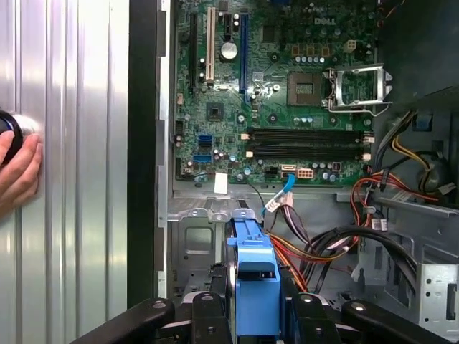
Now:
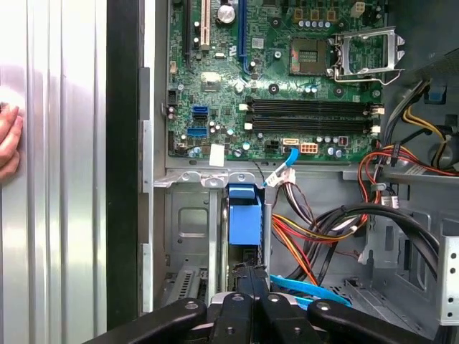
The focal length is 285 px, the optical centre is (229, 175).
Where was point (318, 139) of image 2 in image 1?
[314, 165]
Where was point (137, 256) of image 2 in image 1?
[153, 282]
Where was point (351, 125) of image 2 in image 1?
[344, 151]
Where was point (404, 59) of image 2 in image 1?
[392, 93]
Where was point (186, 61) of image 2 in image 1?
[192, 93]
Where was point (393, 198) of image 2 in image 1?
[382, 220]
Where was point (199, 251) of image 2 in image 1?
[204, 267]
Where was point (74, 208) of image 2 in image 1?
[88, 226]
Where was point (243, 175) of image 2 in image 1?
[245, 211]
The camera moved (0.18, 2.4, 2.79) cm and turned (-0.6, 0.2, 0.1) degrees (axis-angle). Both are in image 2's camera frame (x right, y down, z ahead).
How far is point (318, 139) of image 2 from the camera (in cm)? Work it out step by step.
Match in image 1: (314, 165)
Lens distortion: small
Corrected for the turn = (314, 165) rotated by (0.6, -0.2, -0.1) degrees = (313, 162)
Shift in y = 162 - 139 = 23 px
Pixels from centre = 162 - 175 = -13 px
Depth = (focal length × move down - pixels from centre × move ahead) / shift = (285 × 2.4 - (-13) × 2.79) / 23 = (684 - (-36.27)) / 23 = 720.27 / 23 = 31.3 cm
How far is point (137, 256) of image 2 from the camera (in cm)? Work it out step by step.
Match in image 1: (153, 282)
Lens distortion: small
Corrected for the turn = (153, 282) rotated by (0.6, -0.2, -0.1) degrees = (152, 279)
Shift in y = 279 - 256 = 23 px
Pixels from centre = 279 - 175 = 104 px
Depth = (focal length × move down - pixels from centre × move ahead) / shift = (285 × 2.4 - 104 × 2.79) / 23 = (684 - 290.16) / 23 = 393.84 / 23 = 17.1 cm
